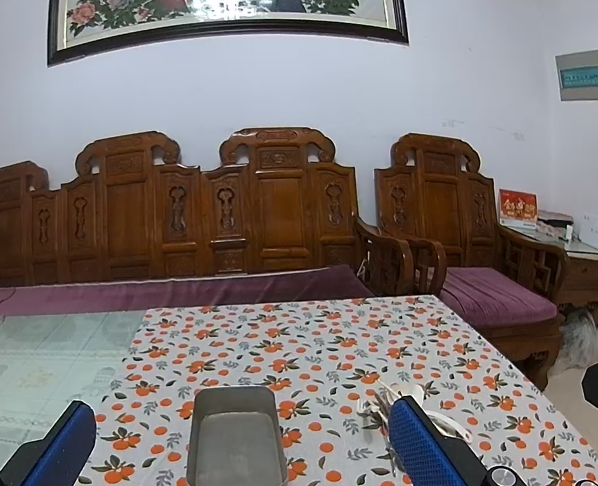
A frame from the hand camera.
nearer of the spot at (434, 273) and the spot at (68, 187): spot at (434, 273)
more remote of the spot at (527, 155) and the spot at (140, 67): spot at (527, 155)
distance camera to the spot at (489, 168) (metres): 1.78
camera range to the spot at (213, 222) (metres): 1.59
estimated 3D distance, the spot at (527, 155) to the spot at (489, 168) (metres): 0.32
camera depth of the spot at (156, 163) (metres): 1.56
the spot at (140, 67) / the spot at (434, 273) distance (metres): 1.55
